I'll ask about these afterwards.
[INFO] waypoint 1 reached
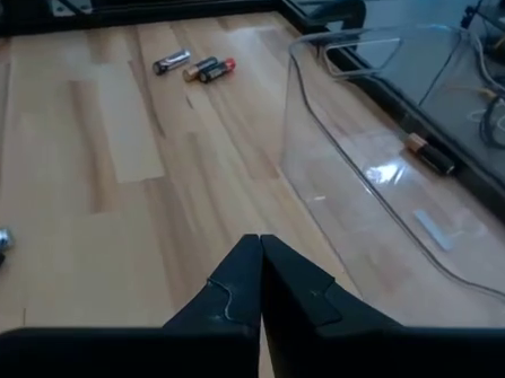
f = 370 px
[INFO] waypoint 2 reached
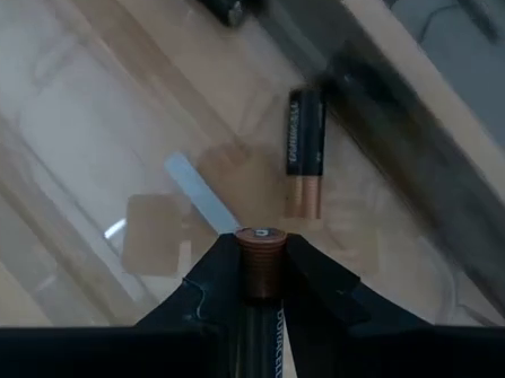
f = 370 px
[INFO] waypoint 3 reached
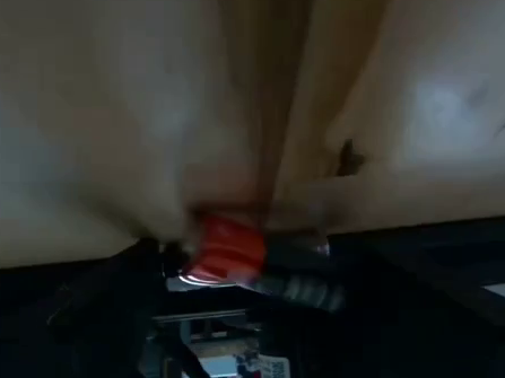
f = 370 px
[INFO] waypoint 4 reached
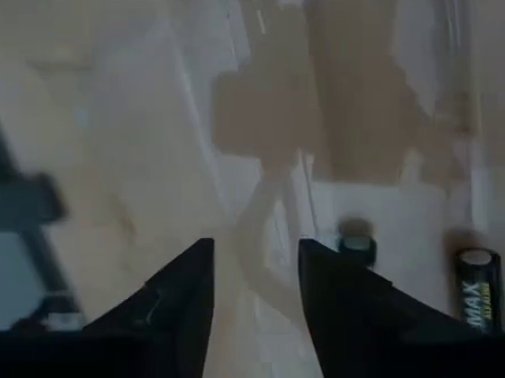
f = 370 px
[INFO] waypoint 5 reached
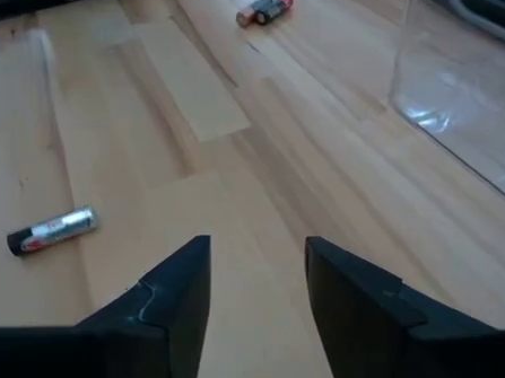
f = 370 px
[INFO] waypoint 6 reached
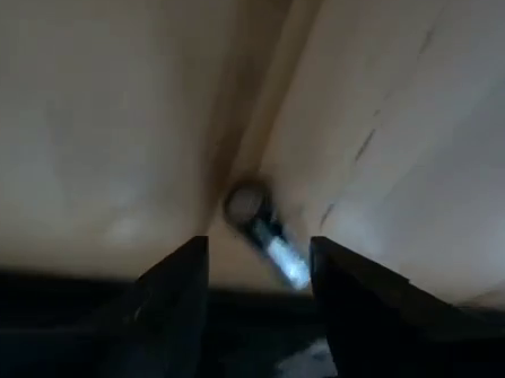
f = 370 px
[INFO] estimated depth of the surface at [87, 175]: 9 cm
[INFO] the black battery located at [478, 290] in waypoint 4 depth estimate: 13 cm
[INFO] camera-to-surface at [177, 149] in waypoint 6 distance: 9 cm
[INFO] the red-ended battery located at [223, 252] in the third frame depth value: 9 cm
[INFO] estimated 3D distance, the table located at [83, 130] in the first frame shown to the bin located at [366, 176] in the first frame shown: 27 cm
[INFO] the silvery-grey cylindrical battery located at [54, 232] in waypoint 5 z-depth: 20 cm
